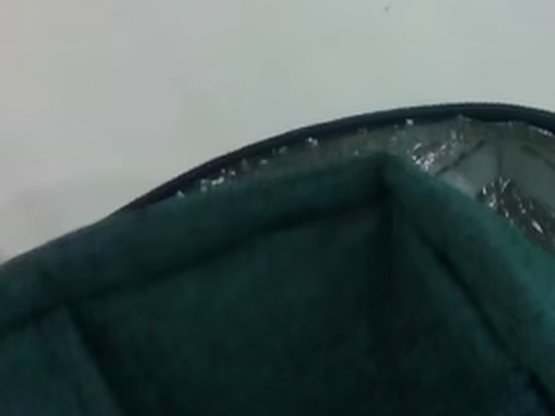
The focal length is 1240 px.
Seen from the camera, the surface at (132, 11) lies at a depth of 45.6 centimetres.
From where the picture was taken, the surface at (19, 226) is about 37.1 centimetres away.
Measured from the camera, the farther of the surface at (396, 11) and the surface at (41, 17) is the surface at (396, 11).
